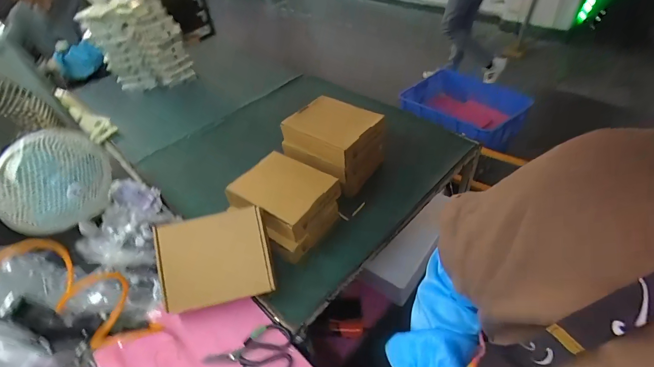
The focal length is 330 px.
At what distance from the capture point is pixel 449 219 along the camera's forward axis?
1.196 ft

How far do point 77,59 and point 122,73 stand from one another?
1.406 feet

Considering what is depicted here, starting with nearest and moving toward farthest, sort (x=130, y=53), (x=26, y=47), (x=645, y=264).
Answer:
(x=645, y=264) < (x=130, y=53) < (x=26, y=47)

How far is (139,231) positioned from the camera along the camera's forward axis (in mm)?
707

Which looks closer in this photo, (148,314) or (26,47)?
(148,314)

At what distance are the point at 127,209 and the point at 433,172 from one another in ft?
3.06

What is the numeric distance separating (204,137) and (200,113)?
357mm

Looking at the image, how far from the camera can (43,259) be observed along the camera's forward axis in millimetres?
682

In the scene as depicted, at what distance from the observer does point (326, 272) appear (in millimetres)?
785

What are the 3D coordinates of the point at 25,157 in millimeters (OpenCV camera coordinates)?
(-575, -50, 627)

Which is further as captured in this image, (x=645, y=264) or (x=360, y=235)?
(x=360, y=235)

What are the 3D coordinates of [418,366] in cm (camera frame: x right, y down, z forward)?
(10.5, 21.0, 37.6)

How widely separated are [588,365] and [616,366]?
0.054ft

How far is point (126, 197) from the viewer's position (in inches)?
33.38

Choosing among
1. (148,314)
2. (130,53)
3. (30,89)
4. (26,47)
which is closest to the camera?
(148,314)

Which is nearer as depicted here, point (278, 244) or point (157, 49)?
point (278, 244)

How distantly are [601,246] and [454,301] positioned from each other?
238 mm

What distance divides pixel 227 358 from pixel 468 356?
1.428ft

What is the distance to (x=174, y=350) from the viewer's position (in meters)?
0.62

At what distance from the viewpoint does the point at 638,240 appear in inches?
6.84

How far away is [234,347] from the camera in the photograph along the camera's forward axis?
2.013 feet

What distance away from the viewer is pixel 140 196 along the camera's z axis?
87.1 centimetres

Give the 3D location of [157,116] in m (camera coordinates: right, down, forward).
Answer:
(-0.770, -0.306, 1.489)
